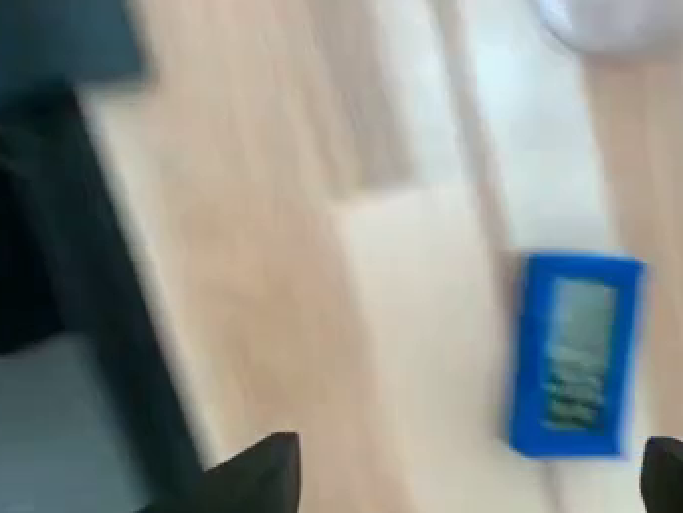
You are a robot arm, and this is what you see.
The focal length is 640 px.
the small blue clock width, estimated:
3.6 centimetres
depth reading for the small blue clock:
19.2 centimetres
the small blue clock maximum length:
6.1 centimetres
